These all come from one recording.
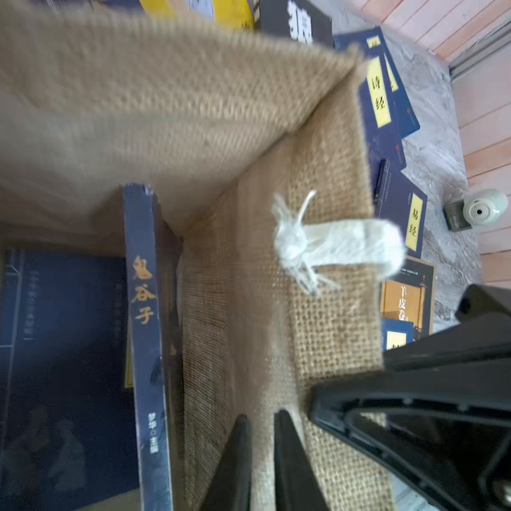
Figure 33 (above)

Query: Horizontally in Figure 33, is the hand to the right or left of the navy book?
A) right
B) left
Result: A) right
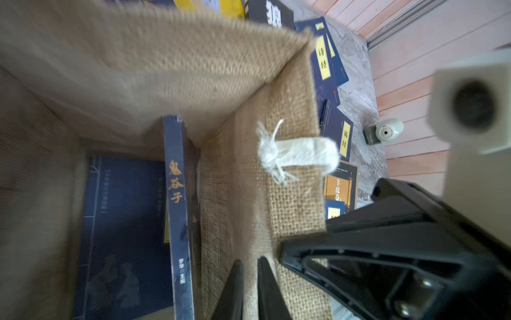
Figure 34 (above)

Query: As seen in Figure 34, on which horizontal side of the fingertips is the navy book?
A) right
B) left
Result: B) left
